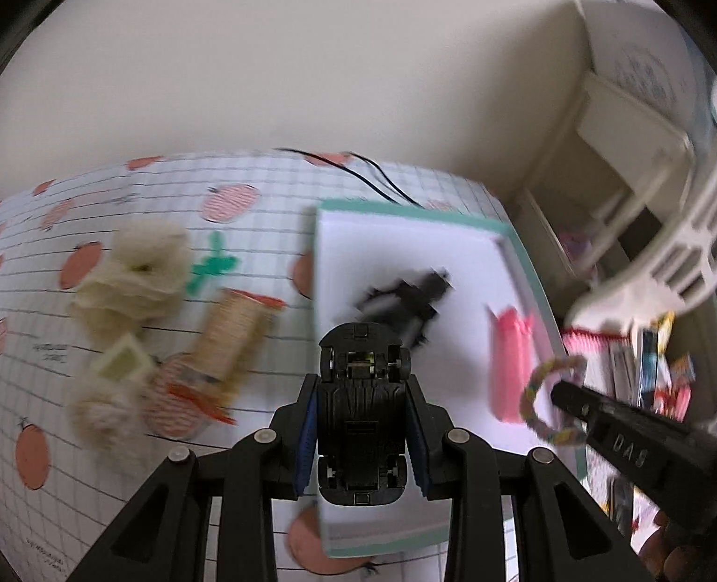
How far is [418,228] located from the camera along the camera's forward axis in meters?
0.315

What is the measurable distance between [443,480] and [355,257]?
23.1 cm

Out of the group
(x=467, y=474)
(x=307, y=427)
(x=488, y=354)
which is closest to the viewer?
(x=467, y=474)

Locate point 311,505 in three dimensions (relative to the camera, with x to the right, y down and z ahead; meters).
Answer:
(-0.032, 0.143, 0.151)

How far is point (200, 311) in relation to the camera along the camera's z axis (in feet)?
0.672

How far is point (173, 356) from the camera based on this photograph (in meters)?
0.172

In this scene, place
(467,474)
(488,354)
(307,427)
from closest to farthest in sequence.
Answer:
(467,474) < (307,427) < (488,354)

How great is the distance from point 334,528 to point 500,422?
160mm

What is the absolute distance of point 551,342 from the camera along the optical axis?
9.97 inches

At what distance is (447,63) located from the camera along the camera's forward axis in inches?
12.47

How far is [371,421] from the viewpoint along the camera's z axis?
0.319 ft

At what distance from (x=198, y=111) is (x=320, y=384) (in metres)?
0.428

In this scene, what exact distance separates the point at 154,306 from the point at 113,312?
0.039m

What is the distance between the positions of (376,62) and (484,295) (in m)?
0.346

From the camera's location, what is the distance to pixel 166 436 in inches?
5.54

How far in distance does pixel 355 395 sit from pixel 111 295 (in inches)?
8.13

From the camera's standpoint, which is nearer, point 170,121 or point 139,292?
point 139,292

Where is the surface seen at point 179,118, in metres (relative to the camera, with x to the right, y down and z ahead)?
(-0.266, -0.261, 0.310)

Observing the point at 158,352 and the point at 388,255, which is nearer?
the point at 158,352

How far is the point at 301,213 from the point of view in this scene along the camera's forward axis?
297mm

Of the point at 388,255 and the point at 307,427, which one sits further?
the point at 388,255

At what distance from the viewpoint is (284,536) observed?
13.1 cm

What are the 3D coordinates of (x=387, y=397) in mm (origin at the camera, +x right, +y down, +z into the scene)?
(11, 39, 101)
